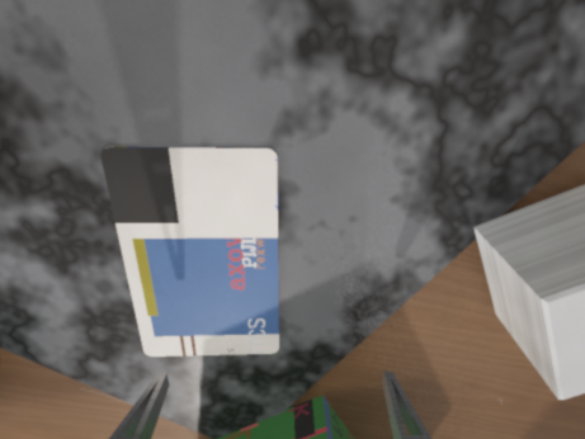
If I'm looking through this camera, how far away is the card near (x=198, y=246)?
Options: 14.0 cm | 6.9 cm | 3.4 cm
14.0 cm
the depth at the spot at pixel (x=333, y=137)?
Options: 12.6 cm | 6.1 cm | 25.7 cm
12.6 cm
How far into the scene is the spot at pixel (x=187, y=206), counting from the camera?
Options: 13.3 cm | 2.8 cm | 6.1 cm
13.3 cm
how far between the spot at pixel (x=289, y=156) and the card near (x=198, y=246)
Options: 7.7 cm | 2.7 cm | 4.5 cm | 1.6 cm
4.5 cm
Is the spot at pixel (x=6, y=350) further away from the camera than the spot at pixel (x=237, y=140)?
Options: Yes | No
Yes
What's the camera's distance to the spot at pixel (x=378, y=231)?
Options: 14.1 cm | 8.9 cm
14.1 cm
